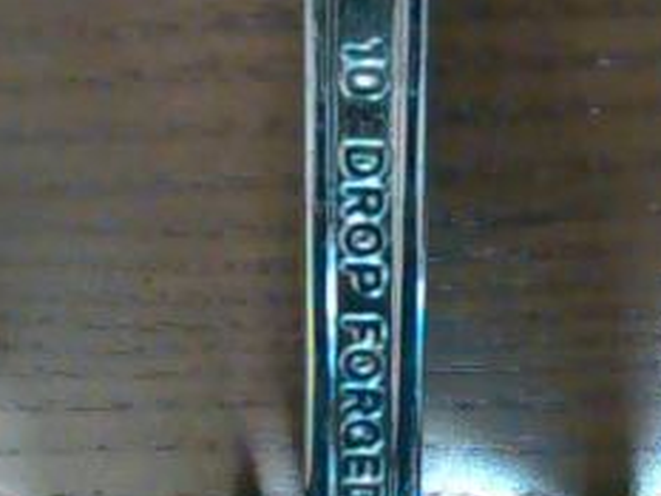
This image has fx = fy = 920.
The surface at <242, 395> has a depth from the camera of 9.1 cm.
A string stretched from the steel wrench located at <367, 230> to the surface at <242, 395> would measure 2.6 cm.
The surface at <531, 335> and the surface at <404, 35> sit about 3.2 cm from each other.
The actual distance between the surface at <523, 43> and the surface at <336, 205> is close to 2.1 cm.
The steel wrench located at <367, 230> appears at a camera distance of 7.4 cm.
